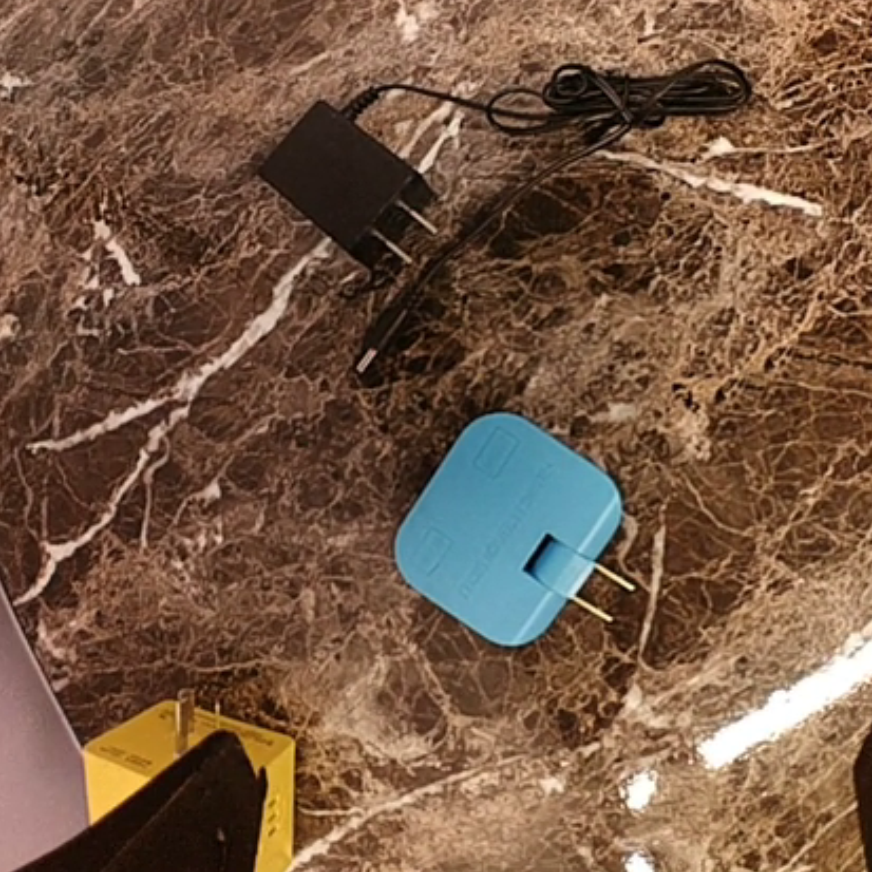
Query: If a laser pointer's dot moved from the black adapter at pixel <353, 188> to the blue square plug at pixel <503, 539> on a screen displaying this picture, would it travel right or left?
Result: Right
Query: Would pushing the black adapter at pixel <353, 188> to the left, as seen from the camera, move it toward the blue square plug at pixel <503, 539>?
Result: No
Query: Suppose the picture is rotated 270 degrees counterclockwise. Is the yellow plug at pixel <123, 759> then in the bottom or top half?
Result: Top
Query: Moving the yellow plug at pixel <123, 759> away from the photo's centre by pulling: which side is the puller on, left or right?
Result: Left
